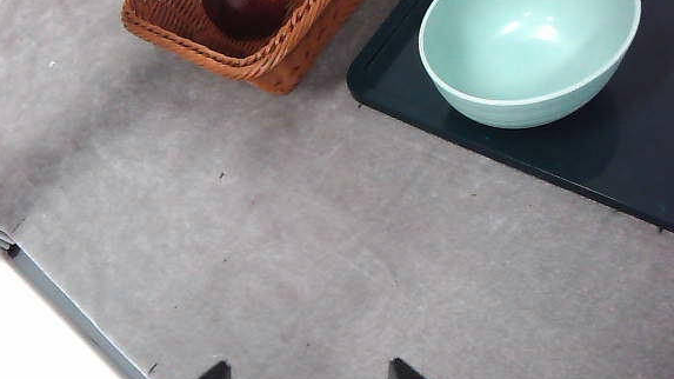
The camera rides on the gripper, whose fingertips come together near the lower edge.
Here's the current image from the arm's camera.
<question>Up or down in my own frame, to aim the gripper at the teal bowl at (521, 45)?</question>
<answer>Up</answer>
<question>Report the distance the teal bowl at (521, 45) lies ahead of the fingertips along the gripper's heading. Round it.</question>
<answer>11 inches</answer>
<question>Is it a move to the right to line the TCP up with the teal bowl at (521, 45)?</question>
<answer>Yes</answer>
